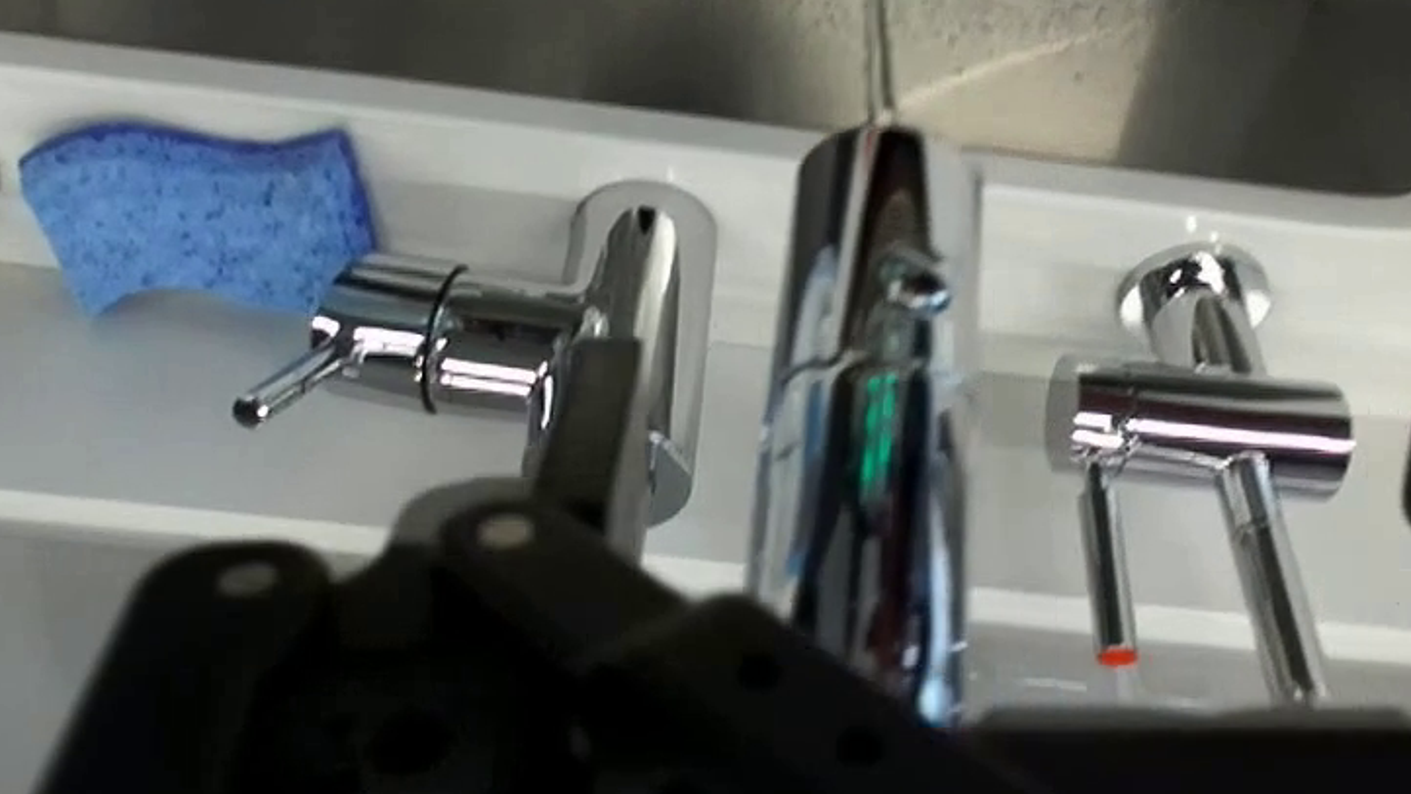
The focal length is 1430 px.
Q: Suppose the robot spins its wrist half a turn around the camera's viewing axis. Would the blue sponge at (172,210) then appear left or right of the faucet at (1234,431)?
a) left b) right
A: b) right
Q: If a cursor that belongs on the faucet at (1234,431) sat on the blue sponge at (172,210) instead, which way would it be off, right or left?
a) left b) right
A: a) left
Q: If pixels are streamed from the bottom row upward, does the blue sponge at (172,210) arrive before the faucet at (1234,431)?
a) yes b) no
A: b) no
